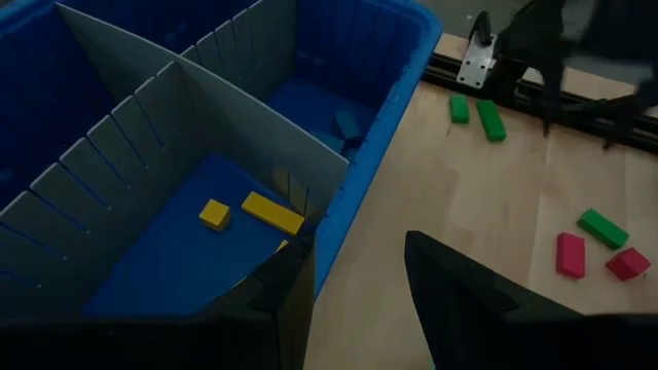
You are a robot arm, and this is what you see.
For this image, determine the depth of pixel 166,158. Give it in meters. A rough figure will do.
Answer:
It's roughly 0.43m from the lens.
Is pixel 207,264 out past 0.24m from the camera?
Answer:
Yes.
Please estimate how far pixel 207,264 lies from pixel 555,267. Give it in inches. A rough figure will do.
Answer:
Looks like 19in.
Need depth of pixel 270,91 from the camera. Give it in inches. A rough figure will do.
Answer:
About 23in from the camera.
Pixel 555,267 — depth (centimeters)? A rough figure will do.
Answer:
The camera is 47cm from pixel 555,267.
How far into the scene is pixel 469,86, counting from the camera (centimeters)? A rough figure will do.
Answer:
The camera is 65cm from pixel 469,86.
